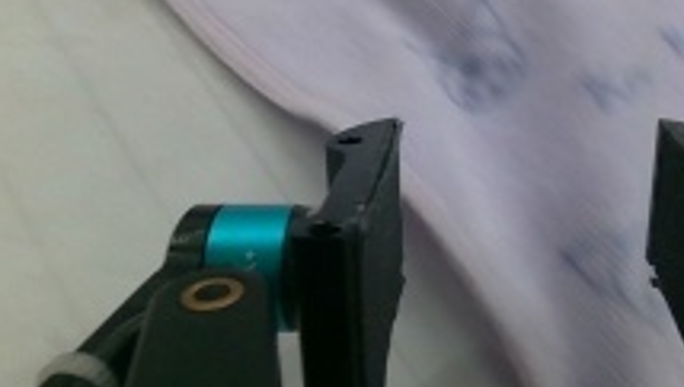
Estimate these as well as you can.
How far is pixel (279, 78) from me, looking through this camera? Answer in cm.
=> 15.0 centimeters
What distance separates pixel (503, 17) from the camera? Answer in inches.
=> 6.4 inches
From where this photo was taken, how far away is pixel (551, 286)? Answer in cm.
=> 11.0 centimeters
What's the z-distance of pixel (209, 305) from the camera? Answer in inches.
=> 2.8 inches
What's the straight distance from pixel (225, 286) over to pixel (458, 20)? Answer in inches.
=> 4.3 inches
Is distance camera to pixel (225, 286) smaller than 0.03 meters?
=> No
